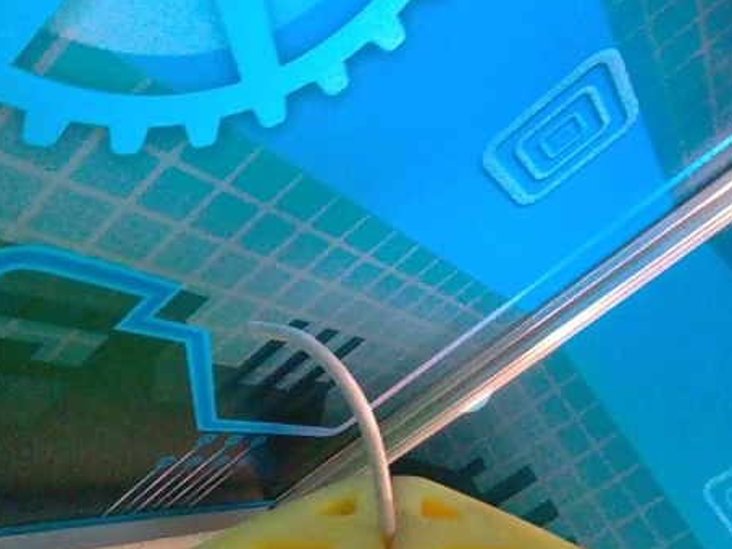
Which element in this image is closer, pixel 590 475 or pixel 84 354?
pixel 84 354

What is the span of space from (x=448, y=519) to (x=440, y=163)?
0.358 metres

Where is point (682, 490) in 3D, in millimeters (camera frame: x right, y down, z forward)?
(317, 216, 616)

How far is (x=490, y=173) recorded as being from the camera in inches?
17.91

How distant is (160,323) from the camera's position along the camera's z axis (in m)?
0.415

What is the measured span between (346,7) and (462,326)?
0.418 meters

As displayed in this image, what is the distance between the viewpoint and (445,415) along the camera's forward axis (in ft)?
2.456

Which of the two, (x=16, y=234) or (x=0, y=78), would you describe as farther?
(x=16, y=234)

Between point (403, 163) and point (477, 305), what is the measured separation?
0.263 meters

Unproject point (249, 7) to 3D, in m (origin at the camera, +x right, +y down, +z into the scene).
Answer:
(-0.049, -0.114, 0.269)

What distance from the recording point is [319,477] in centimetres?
80.2

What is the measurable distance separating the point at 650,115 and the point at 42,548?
624 millimetres

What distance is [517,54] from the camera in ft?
1.207

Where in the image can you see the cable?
[374, 440]

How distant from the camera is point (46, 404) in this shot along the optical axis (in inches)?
16.71

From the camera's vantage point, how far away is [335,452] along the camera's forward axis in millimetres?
787

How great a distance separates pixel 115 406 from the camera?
1.536ft

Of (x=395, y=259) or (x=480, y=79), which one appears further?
(x=395, y=259)
